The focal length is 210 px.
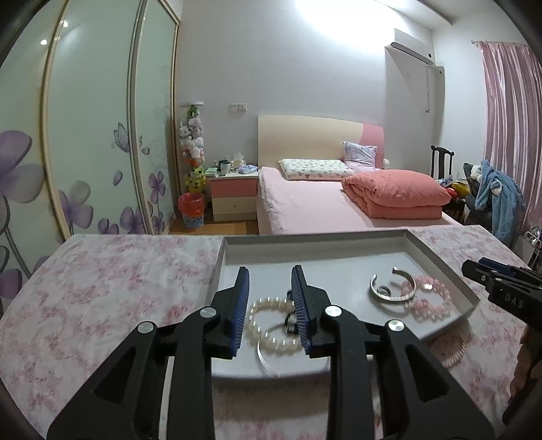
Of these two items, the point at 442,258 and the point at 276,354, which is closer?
the point at 276,354

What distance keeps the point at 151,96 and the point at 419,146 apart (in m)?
3.21

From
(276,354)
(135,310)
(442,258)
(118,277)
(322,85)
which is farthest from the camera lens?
(322,85)

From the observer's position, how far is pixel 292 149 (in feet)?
6.77

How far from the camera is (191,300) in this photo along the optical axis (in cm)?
22.6

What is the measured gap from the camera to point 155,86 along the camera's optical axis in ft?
4.29

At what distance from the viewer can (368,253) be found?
12.47 inches

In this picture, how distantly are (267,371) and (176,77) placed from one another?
7.958 ft

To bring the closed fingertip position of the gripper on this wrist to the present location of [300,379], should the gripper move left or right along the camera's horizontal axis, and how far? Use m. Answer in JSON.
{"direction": "right", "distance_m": 0.024}

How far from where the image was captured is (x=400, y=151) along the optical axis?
224.7cm

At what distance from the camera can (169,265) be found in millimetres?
281

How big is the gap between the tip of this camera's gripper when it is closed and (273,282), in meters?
0.14

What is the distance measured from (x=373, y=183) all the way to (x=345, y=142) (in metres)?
1.11

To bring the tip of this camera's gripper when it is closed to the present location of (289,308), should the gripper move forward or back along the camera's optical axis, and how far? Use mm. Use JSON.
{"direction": "forward", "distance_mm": 85}

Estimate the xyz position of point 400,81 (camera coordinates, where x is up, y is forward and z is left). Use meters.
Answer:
(1.798, 1.855, -1.684)

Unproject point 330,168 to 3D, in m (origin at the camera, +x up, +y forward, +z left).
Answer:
(0.469, 1.820, -0.546)

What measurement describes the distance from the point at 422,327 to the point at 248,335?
0.20m

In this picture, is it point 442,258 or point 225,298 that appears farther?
point 442,258

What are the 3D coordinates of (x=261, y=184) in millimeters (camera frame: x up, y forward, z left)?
(298, 1762, 79)

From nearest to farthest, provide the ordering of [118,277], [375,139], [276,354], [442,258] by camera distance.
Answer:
1. [276,354]
2. [118,277]
3. [442,258]
4. [375,139]

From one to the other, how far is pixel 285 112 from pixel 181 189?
4.489 feet

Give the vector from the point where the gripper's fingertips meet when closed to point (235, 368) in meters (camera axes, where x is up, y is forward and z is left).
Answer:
(-0.098, 0.021, 0.031)

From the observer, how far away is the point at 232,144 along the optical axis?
6.717 ft

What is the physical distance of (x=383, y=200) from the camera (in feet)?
3.55

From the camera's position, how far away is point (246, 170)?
195.2 centimetres

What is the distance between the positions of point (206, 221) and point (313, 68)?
2.00 m

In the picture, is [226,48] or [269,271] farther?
[226,48]
